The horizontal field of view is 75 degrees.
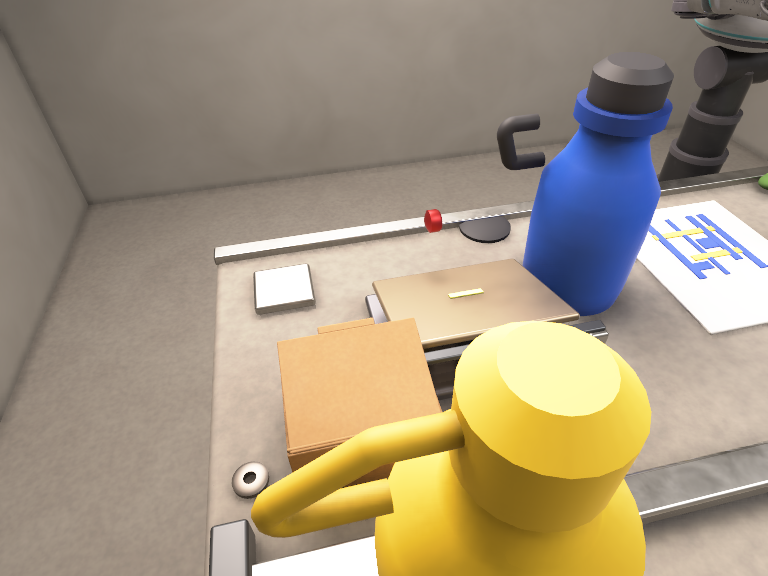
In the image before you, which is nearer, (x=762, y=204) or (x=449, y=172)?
(x=762, y=204)

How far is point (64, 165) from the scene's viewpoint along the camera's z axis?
2290 mm

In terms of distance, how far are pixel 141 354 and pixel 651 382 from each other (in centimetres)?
161.7

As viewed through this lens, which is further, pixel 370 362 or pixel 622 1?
pixel 622 1

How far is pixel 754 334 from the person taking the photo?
0.76m

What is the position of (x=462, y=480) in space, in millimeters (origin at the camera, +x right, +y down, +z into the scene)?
(45, 110, 283)

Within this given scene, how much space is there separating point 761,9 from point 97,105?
92.70 inches

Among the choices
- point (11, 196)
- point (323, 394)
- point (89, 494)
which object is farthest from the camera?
point (11, 196)

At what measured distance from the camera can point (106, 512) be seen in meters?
1.34

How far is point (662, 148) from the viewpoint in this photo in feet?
9.10

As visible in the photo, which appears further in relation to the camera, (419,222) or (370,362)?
(419,222)

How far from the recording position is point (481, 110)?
2604 mm

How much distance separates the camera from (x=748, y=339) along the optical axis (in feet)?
2.47

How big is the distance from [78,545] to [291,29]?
6.651ft

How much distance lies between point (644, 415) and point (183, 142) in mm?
2511

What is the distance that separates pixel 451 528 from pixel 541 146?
2.82 metres

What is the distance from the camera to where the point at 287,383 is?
0.57m

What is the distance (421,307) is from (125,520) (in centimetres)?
113.6

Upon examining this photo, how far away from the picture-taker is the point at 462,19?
2285 millimetres

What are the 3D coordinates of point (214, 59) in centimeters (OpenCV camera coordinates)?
(-74.0, -99.8, 217.0)

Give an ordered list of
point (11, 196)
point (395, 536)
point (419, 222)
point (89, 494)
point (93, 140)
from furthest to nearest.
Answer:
point (93, 140), point (11, 196), point (89, 494), point (419, 222), point (395, 536)

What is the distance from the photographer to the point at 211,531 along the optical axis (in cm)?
52.0

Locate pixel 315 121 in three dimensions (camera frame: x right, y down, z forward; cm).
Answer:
(-33.8, -82.1, 245.0)
